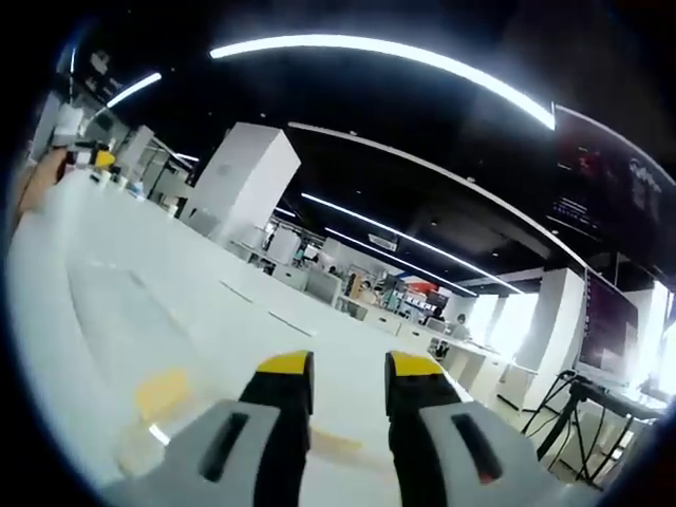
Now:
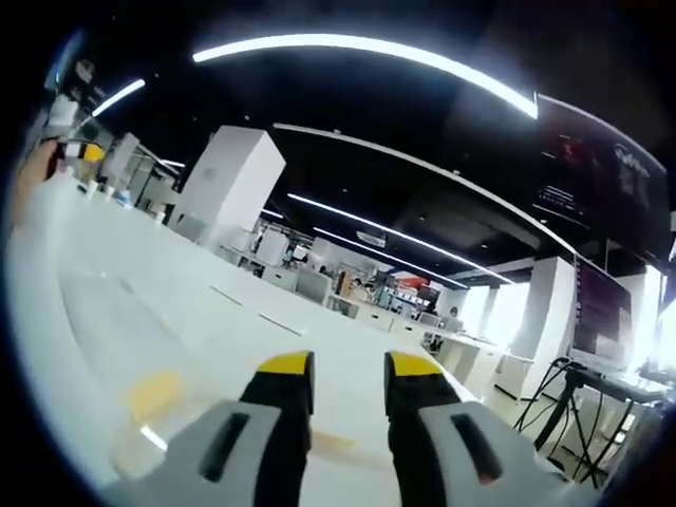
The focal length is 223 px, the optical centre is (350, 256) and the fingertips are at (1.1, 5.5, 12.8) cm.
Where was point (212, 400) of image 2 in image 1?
[214, 400]
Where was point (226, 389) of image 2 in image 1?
[234, 387]
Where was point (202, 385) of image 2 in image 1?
[210, 382]
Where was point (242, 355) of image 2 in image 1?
[251, 352]
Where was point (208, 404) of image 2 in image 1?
[209, 403]
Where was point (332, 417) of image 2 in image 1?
[334, 418]
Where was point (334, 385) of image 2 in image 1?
[337, 385]
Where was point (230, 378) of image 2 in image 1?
[239, 377]
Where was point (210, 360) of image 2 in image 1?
[219, 358]
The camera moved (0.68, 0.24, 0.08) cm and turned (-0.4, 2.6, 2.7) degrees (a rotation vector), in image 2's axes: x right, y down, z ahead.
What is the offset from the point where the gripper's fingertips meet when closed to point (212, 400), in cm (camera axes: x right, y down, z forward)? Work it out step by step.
Same point in image 1: (214, 400)
Lens distortion: too large to triangulate
Depth: about 14.4 cm
Right of the camera: about -12.8 cm
Down from the camera: about 13.4 cm
Offset = (right, down, depth) - fingertips = (-12.8, 13.4, 14.4) - (1.1, 5.5, 12.8) = (-13.9, 7.9, 1.6) cm
Between the fingers? no
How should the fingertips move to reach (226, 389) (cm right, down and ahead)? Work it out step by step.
Same point in image 1: (234, 387)
Lens distortion: too large to triangulate
Depth: about 17.4 cm
Right of the camera: about -12.9 cm
Down from the camera: about 13.7 cm
Offset = (right, down, depth) - fingertips = (-12.9, 13.7, 17.4) - (1.1, 5.5, 12.8) = (-14.0, 8.2, 4.6) cm
Between the fingers? no
